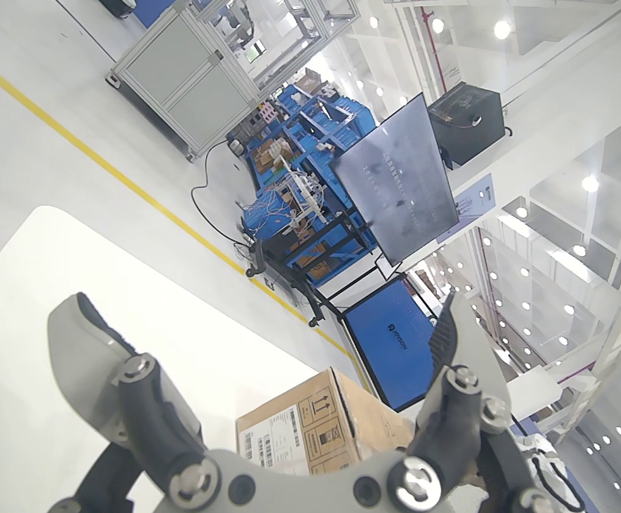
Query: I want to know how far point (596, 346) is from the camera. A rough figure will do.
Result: 4.8 m
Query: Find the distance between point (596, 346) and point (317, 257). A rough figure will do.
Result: 5.5 m
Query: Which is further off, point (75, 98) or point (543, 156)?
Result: point (543, 156)
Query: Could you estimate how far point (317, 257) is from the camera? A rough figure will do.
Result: 3.1 m
